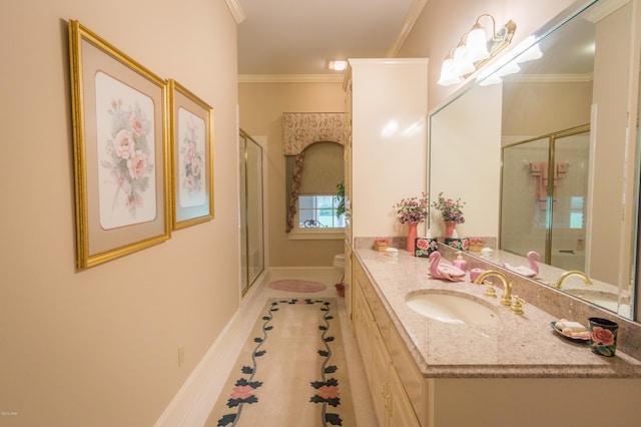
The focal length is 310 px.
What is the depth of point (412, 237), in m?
2.492
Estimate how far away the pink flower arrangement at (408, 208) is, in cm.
251.8
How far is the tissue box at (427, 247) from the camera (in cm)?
227.7
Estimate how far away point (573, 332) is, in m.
0.959
